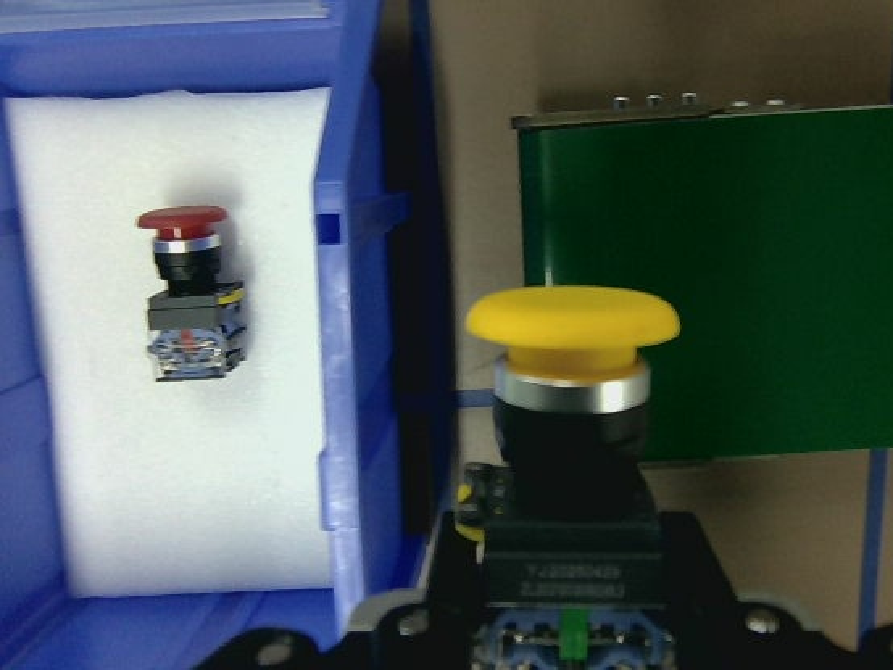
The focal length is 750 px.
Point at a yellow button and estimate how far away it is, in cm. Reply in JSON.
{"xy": [571, 332], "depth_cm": 13.3}
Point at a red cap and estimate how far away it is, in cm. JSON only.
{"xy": [181, 223], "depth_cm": 32.6}
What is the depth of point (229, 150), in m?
0.354
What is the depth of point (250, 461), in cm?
38.2
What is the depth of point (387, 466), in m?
0.370
